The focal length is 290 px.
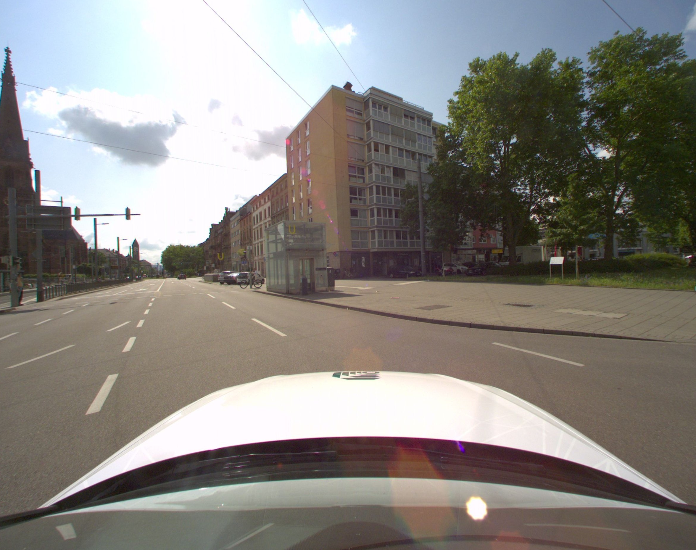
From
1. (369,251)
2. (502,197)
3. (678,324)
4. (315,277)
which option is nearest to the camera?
(678,324)

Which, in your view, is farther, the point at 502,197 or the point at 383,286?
the point at 502,197

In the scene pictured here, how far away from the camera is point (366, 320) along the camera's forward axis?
28.5 ft

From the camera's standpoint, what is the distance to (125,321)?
9.81 metres

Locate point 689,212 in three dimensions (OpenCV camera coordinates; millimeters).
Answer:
(31441, -5656, 25772)

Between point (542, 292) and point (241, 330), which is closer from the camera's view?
point (241, 330)

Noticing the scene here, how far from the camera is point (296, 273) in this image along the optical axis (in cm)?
1721

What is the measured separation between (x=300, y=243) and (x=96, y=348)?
11.6 meters

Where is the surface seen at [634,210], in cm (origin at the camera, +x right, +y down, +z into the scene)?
(2543, -572, 2492)

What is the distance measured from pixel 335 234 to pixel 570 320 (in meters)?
28.4

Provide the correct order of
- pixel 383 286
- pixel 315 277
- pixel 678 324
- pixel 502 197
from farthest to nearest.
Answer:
pixel 502 197 → pixel 383 286 → pixel 315 277 → pixel 678 324

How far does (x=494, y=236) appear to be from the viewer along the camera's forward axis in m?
51.0

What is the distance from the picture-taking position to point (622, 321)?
23.0ft

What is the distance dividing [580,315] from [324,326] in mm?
7167

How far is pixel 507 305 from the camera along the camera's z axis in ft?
33.4

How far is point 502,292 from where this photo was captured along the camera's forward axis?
13.6 meters

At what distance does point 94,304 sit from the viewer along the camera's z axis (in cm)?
1614

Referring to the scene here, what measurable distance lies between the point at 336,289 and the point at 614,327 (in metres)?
15.2

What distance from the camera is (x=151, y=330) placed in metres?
8.23

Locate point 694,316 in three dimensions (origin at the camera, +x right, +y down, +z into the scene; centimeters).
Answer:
(887, 104, 726)

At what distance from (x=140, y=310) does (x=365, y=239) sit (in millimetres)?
26526

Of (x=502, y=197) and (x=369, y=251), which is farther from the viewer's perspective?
(x=369, y=251)

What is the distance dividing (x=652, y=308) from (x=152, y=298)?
75.5 ft
